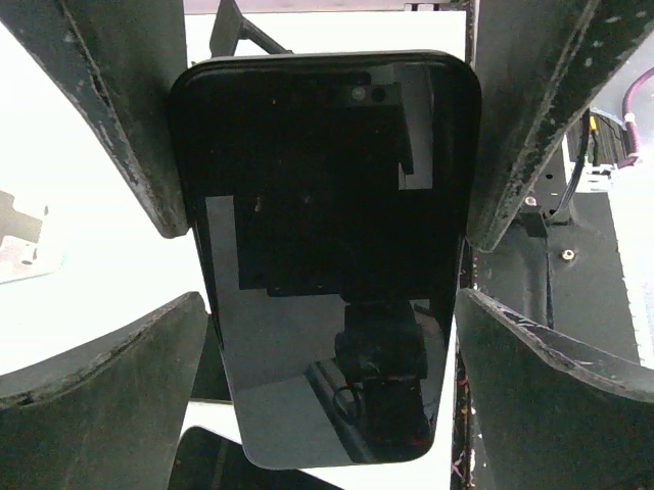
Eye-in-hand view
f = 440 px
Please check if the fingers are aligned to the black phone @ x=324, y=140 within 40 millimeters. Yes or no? No
